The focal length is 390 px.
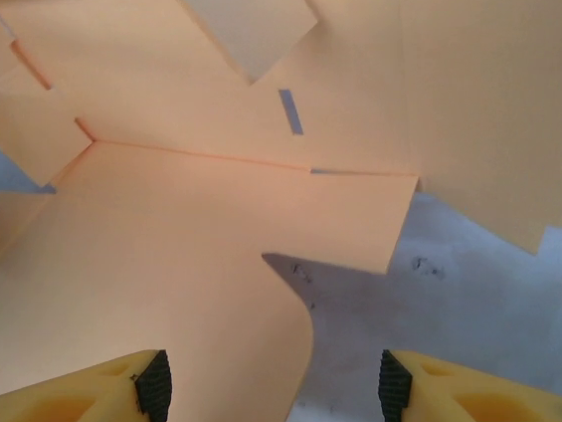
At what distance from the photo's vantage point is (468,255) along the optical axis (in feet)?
0.526

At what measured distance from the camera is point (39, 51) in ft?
0.601

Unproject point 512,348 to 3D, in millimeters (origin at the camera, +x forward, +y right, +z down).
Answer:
(145, 87, 52)

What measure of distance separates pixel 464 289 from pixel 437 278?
0.011 meters

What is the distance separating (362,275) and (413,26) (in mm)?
103

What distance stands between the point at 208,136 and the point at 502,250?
0.432 feet

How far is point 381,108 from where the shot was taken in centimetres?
11.9

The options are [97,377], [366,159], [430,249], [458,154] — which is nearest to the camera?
[97,377]

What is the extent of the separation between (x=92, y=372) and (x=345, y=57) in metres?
0.100

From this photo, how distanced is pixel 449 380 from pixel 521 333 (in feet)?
0.313

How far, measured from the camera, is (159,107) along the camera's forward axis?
17.4 centimetres

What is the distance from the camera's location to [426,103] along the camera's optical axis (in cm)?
10.7

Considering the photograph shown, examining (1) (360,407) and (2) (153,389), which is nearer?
(2) (153,389)

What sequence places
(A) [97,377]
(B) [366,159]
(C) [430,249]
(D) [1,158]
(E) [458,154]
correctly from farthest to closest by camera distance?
(D) [1,158]
(C) [430,249]
(B) [366,159]
(E) [458,154]
(A) [97,377]

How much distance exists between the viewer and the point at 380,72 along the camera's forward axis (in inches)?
4.28

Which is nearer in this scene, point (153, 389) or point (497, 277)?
point (153, 389)

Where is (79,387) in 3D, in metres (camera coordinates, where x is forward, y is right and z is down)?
(0.070, -0.037, 0.032)

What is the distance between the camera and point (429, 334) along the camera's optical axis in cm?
15.4

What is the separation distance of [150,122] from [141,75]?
0.028 metres

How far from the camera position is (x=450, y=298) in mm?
157

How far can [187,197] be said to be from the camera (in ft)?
0.587

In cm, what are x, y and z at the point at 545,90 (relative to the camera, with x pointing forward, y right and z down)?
(8.2, 5.5, -2.5)
